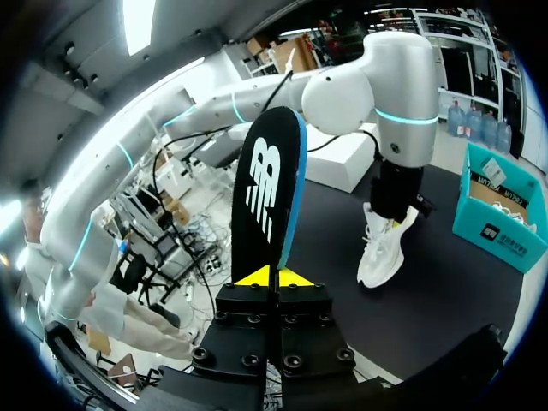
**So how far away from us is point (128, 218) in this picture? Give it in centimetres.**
About 151.1 centimetres from the camera.

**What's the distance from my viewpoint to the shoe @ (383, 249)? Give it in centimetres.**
Roughly 35.2 centimetres.

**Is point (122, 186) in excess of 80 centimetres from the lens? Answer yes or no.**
yes

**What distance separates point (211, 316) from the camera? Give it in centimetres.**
Its depth is about 131.3 centimetres.

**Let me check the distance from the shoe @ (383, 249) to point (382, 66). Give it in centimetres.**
Somewhere around 36.2 centimetres.

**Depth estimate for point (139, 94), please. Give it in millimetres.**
2922 millimetres.

